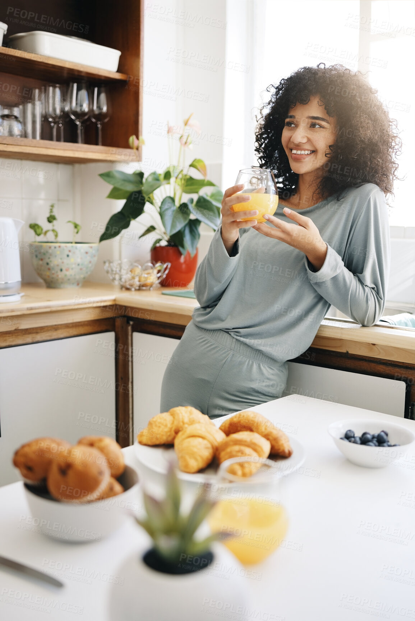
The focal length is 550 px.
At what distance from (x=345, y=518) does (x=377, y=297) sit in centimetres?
79

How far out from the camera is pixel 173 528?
0.43 metres

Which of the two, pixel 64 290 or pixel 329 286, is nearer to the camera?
pixel 329 286

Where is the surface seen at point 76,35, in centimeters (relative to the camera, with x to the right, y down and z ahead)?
(-58, -122, 246)

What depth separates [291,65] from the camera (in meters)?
2.43

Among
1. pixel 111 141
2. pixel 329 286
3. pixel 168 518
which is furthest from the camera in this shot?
pixel 111 141

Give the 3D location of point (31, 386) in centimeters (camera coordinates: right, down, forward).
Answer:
(-62, 27, 194)

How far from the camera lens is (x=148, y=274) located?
2301 mm

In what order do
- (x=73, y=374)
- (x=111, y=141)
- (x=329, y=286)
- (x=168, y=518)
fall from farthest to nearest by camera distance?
(x=111, y=141) → (x=73, y=374) → (x=329, y=286) → (x=168, y=518)

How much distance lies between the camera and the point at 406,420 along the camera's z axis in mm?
1158

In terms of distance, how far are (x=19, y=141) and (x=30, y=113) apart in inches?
11.7

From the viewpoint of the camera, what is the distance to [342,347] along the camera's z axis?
150 cm

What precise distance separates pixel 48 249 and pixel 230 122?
3.31 feet

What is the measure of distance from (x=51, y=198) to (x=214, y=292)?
1.35 meters

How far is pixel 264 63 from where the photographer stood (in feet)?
8.22

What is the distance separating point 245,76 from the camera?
254cm

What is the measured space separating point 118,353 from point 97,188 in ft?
2.70

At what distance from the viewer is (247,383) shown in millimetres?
1415

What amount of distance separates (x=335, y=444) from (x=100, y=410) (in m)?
1.42

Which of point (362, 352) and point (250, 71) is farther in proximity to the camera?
point (250, 71)

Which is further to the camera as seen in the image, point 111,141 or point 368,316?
point 111,141

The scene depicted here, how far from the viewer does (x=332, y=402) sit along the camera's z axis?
132 centimetres

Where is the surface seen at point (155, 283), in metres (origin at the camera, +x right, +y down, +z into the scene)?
(-0.22, -0.11, 2.33)
